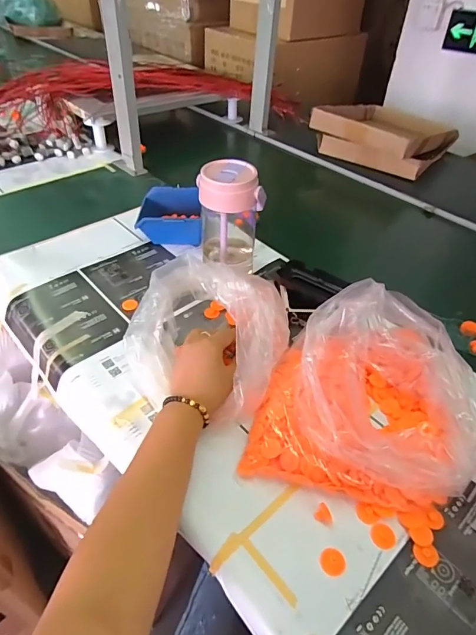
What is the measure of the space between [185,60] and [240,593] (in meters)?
2.228

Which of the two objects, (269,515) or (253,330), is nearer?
(269,515)

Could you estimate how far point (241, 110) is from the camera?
4.025ft

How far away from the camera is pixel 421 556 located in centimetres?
38.8

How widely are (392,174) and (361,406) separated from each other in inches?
28.03

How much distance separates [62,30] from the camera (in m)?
1.971

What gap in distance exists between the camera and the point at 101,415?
490 millimetres

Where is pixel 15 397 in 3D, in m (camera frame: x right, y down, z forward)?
(-0.387, 0.139, 0.724)

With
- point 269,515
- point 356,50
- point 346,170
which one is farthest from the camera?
point 356,50

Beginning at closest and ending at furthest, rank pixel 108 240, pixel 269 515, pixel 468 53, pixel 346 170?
pixel 269 515
pixel 108 240
pixel 346 170
pixel 468 53

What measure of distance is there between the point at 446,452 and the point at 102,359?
414mm

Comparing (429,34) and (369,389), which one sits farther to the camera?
(429,34)

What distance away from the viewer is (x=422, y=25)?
1.742 m

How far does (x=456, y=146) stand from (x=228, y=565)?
213.7cm

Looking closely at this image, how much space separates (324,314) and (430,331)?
12.8cm

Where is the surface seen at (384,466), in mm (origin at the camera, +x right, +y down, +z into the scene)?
(142, 144, 403)

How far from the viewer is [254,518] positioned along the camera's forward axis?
1.351 ft

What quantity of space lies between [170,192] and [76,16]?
6.275 ft

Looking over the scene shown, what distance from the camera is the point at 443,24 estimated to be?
1698mm

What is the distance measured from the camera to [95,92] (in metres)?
1.058

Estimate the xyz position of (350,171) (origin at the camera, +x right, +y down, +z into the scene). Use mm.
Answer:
(288, -374, 1062)

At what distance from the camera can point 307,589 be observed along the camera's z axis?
36.8cm

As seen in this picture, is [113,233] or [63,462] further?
[113,233]
